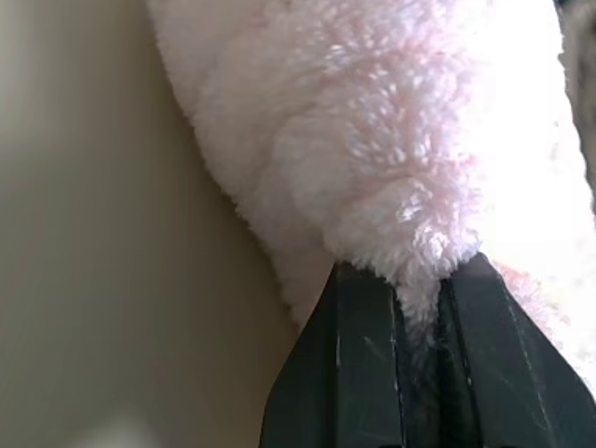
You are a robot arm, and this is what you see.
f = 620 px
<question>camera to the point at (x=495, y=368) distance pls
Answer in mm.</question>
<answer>About 65 millimeters.</answer>
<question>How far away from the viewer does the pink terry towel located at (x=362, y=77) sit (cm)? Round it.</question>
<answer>About 7 centimeters.</answer>
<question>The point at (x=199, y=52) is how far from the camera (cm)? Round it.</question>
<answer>About 8 centimeters.</answer>
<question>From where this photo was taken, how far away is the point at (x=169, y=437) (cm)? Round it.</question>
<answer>About 9 centimeters.</answer>
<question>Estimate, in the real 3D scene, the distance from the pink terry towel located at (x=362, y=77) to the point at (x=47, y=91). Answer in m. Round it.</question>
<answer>About 0.04 meters.</answer>
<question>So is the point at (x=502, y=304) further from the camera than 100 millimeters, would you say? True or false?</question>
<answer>False.</answer>
